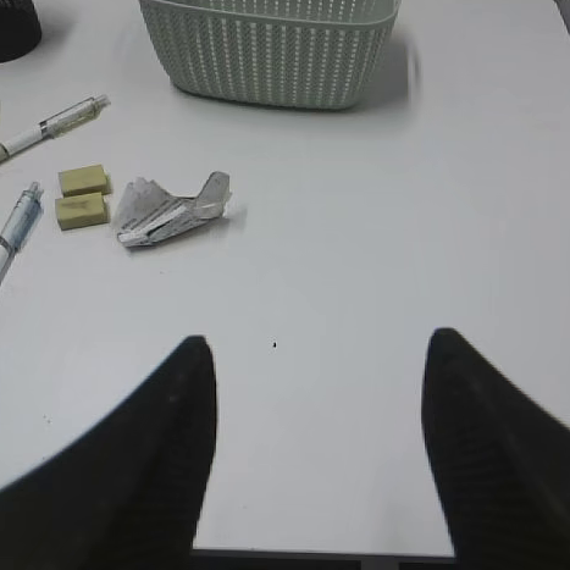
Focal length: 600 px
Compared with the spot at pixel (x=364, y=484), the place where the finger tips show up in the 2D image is higher.
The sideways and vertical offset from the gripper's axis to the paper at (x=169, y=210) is 10 cm left and 7 cm down.
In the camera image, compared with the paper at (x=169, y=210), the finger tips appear lower.
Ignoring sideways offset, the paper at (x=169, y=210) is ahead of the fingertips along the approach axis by 29 cm.
